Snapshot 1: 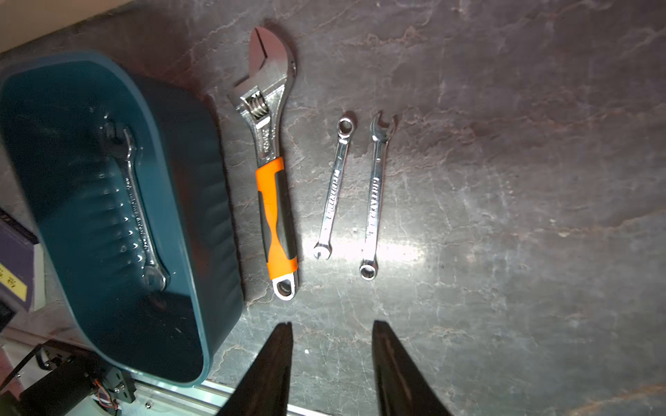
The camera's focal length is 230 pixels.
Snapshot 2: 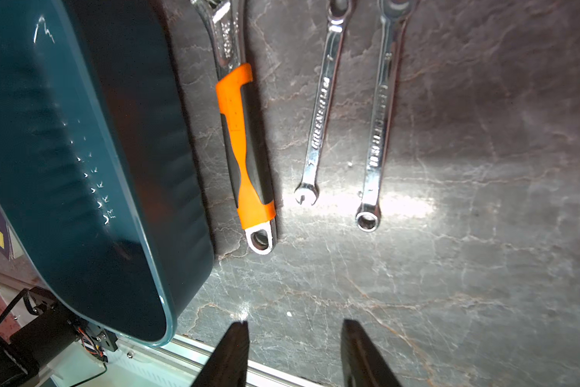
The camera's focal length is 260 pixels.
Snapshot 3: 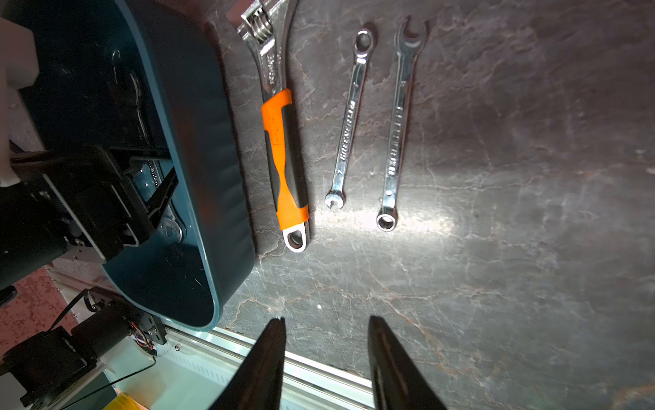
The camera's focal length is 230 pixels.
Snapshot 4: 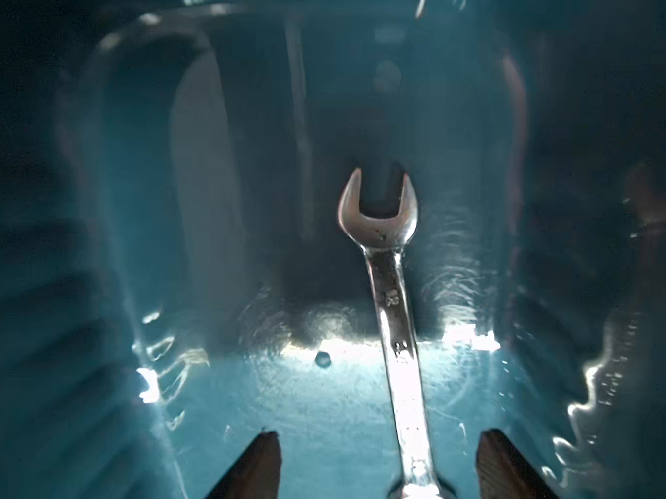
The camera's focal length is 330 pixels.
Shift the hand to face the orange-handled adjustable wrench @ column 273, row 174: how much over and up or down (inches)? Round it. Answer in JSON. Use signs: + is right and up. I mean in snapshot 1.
{"right_in": -2, "up_in": 1}
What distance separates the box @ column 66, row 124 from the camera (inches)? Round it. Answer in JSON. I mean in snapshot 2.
{"estimate_in": 9}
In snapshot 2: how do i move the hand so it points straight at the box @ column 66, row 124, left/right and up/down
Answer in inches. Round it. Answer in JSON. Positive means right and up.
{"right_in": -8, "up_in": 1}
